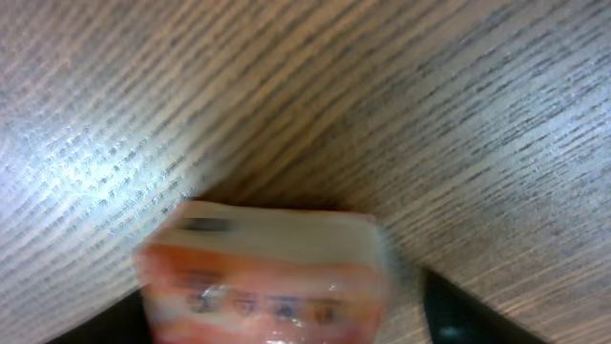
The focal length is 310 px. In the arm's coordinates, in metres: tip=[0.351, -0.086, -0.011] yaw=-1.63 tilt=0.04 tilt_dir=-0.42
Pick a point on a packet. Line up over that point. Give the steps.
Packet: pixel (267, 277)
Spot straight below the gripper: (301, 275)
Gap right in the image ≈ -0.007 m
Gap up in the image ≈ 0.022 m
Image right, in the arm's axes = (cos(yaw), sin(yaw)) = (cos(-1.63), sin(-1.63)) = (-0.059, -0.998)
Image up, in the arm's axes = (-sin(yaw), cos(yaw)) = (0.998, -0.059)
Move = gap right × image right + gap up × image up = -0.007 × (-0.059, -0.998) + 0.022 × (0.998, -0.059) = (0.022, 0.006) m
Goal = tip + move = (0.351, -0.086) + (0.022, 0.006) = (0.373, -0.080) m
Length of the move = √(0.022² + 0.006²) = 0.023 m
Already lined up (within 0.02 m)? 0.023 ≥ 0.02, so no
